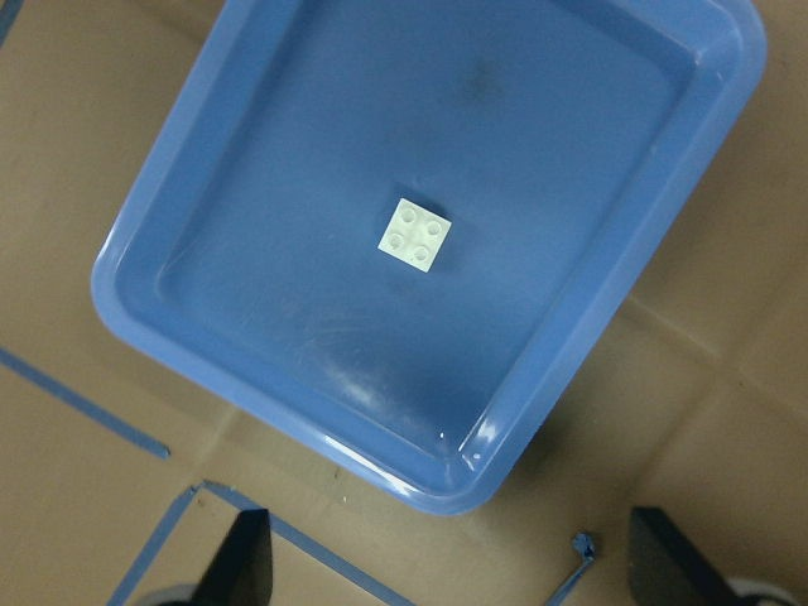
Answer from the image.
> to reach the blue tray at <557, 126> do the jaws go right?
Yes.
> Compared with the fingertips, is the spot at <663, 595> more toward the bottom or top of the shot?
Bottom.
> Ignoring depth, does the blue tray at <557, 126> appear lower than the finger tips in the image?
No.
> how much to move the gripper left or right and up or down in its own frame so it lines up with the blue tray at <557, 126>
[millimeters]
74 right / 141 up
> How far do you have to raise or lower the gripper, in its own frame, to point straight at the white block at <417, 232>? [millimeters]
79 up
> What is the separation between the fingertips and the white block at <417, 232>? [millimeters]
201
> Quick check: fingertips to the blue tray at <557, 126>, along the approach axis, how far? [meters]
0.202
